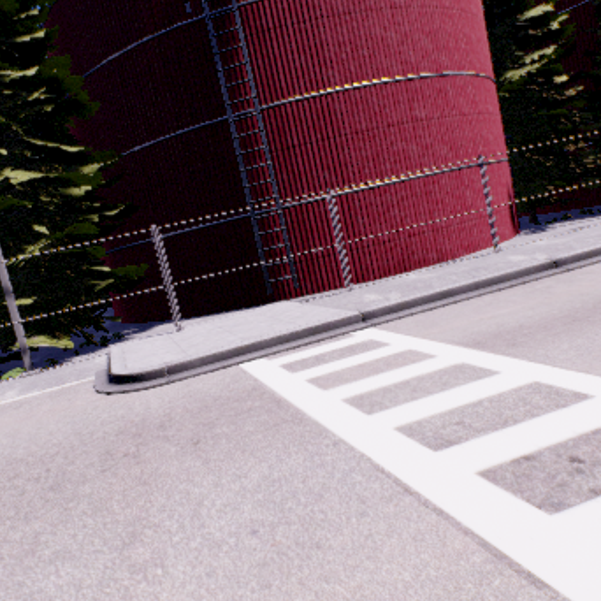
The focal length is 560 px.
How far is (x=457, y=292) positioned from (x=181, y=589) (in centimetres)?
1019

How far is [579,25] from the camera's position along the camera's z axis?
27.3 metres

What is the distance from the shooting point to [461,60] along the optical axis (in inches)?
790

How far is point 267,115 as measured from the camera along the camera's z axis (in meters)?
17.6

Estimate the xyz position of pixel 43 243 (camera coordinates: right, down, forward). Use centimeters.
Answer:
(-698, -154, 1460)

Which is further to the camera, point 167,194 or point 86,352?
point 167,194

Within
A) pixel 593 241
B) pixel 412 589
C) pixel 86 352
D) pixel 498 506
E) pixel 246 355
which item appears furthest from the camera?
pixel 593 241

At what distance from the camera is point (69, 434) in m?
8.42

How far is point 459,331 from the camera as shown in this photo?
9.89m

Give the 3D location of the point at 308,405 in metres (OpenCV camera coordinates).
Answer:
(0.08, 1.40, 7.55)

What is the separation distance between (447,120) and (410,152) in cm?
200

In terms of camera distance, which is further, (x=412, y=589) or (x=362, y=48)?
(x=362, y=48)

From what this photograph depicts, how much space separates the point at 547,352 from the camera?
25.5 feet

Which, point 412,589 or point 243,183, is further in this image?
point 243,183

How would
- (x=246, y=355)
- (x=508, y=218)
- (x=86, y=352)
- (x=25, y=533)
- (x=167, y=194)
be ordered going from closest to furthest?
(x=25, y=533) → (x=246, y=355) → (x=86, y=352) → (x=167, y=194) → (x=508, y=218)

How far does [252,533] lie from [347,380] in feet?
13.1

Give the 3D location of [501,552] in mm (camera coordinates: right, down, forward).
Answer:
(1282, 1633, 3756)

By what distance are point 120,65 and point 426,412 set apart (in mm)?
16877

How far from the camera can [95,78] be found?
63.4 feet

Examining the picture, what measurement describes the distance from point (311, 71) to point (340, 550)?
16102 mm

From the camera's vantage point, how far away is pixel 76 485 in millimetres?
6286

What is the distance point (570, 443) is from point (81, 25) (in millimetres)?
20346

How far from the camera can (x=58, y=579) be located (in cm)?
437
